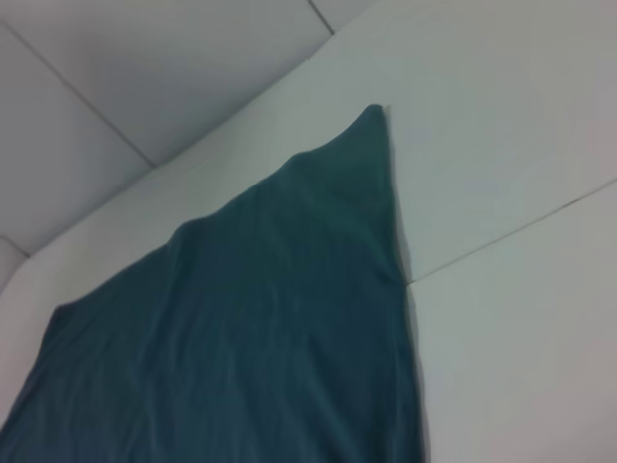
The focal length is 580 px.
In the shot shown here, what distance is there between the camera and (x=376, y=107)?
23.43 inches

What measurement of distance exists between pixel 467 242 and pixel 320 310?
118mm

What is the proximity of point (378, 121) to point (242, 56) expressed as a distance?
0.40 meters

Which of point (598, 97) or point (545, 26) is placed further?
point (545, 26)

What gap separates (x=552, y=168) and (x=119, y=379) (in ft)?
1.40

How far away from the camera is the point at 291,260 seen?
0.51 metres

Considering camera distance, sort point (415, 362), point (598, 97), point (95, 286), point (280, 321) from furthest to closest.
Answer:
point (95, 286) > point (280, 321) > point (598, 97) > point (415, 362)

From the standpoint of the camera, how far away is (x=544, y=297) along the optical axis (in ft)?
1.03

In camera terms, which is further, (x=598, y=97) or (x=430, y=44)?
(x=430, y=44)

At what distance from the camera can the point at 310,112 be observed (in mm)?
731

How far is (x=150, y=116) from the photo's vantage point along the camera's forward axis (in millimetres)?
960

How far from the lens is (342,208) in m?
0.51

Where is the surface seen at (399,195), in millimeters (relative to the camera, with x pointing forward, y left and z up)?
(472, -69, 31)

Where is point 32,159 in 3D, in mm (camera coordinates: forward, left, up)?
(1030, 492, 130)

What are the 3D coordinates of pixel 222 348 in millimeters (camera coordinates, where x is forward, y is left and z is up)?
(482, 76, -94)

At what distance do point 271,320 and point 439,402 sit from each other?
18.3 cm

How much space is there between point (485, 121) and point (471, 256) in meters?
0.14

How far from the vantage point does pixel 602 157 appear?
0.36 metres

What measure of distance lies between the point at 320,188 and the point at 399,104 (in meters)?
0.12

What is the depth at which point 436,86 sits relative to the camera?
562 millimetres

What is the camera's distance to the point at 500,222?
375mm

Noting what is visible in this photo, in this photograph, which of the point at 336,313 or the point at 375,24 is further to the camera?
the point at 375,24

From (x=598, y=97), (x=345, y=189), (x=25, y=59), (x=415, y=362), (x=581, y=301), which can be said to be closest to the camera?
(x=581, y=301)
